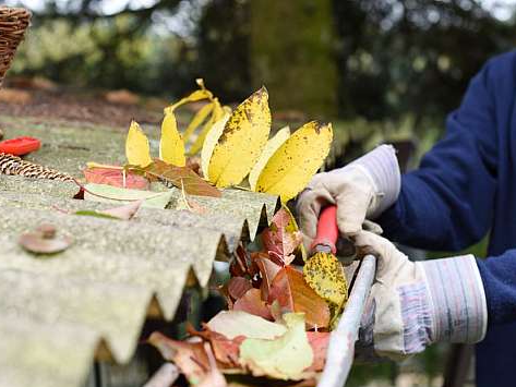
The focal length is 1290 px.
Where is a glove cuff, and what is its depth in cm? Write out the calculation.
Position in the image: (454, 300)
Edges: (448, 257), (460, 342)
Size in pixels = sqrt((460 - 448)**2 + (342 - 257)**2) = 86 px
Real size ~ 11.5 cm
Distance from the camera = focal length * real size / size in pixels = 1290 * 11.5 / 86 = 172.5 cm
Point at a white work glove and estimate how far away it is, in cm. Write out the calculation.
Position in the image: (420, 301)
Edges: (370, 292), (486, 312)
Size in pixels = sqrt((486 - 370)**2 + (312 - 292)**2) = 118 px
Real size ~ 15.6 cm
Distance from the camera = focal length * real size / size in pixels = 1290 * 15.6 / 118 = 170.5 cm
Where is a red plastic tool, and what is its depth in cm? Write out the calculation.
Position in the image: (326, 231)
Edges: (324, 252), (331, 205)
Size in pixels = sqrt((331 - 324)**2 + (252 - 205)**2) = 48 px
Real size ~ 6.6 cm
Distance from the camera = focal length * real size / size in pixels = 1290 * 6.6 / 48 = 177.4 cm
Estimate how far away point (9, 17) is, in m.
1.810
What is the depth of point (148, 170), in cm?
164.7
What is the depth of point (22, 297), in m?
1.244
